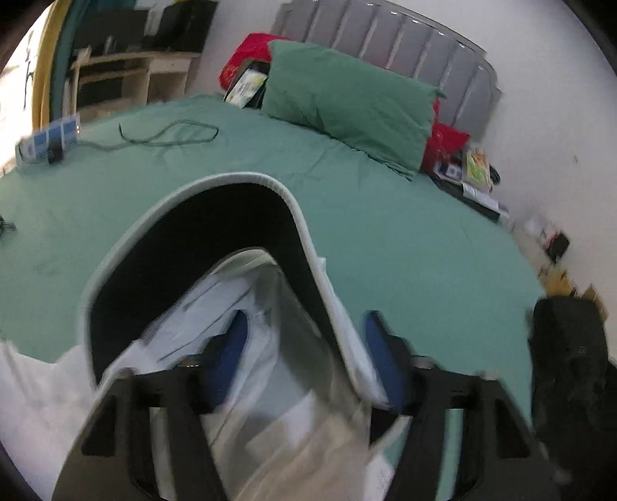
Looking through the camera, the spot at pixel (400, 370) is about 2.8 in away.
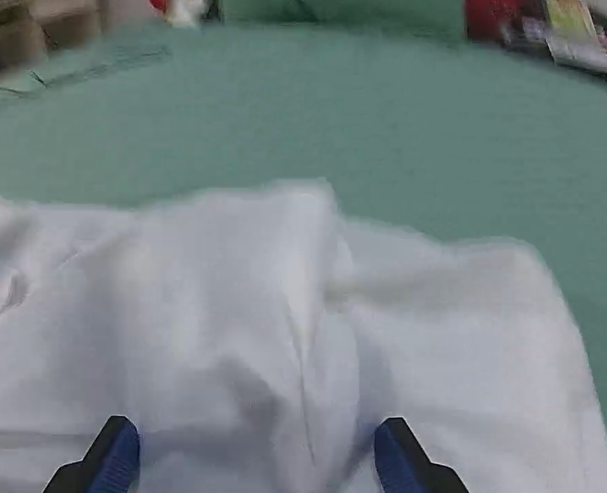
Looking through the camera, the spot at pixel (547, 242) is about 8.2 in away.
